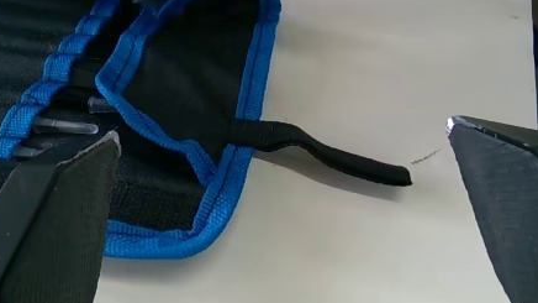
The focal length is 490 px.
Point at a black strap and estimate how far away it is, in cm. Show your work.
Position in the image: (267, 136)
Edge pixels: (229, 125), (409, 174)
Size in the image = √((409 - 229)² + (174 - 125)²) = 187 px
Actual size ≈ 6.9 cm
Distance from the camera = focal length × actual size / size in the image = 490 × 6.9 / 187 = 18.1 cm
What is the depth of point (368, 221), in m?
0.17
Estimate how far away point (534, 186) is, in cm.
7.2
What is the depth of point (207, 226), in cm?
15.3
